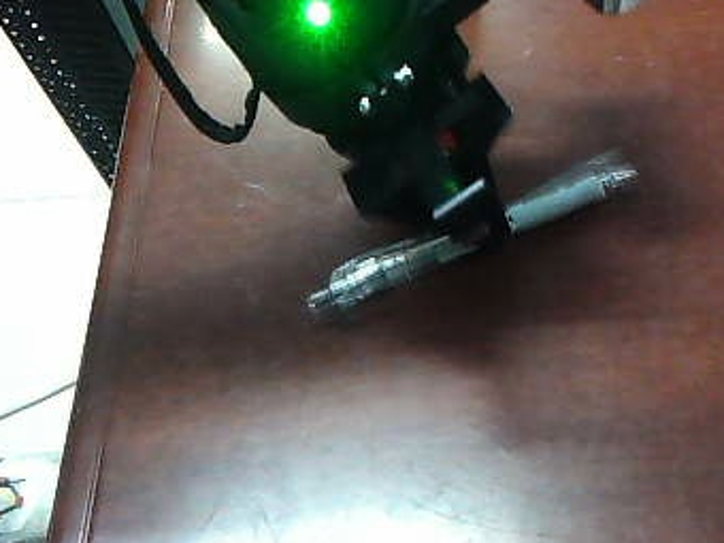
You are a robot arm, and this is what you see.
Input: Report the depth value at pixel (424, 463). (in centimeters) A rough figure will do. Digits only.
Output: 35
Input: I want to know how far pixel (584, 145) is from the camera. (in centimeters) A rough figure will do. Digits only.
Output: 41
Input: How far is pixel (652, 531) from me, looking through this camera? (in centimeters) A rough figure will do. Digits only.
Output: 32
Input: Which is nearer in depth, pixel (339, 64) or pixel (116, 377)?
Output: pixel (339, 64)
